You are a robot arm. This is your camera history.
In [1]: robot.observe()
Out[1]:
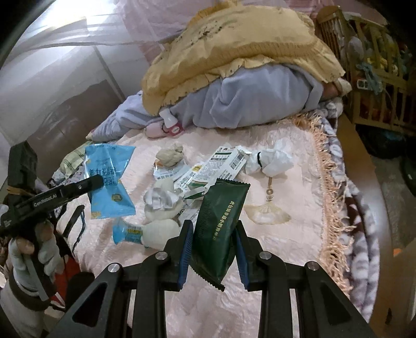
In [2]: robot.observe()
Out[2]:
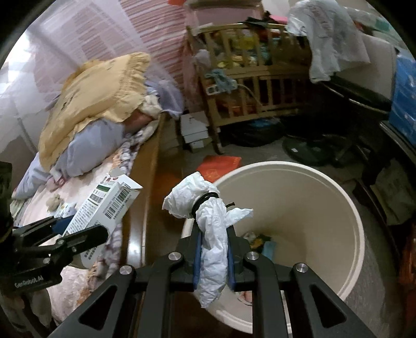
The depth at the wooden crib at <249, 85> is 790 millimeters.
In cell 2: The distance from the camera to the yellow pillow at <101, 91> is 353 millimeters.
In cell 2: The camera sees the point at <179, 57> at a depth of 1086 millimeters.
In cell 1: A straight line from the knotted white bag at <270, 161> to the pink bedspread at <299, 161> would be 51 millimeters long.
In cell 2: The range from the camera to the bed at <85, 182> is 427 millimeters.
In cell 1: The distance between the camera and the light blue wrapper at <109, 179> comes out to 190 millimeters.
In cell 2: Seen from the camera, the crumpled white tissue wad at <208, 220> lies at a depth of 95 millimeters.
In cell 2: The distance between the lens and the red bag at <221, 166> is 828 millimeters.
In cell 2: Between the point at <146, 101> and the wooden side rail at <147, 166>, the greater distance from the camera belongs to the point at <146, 101>.
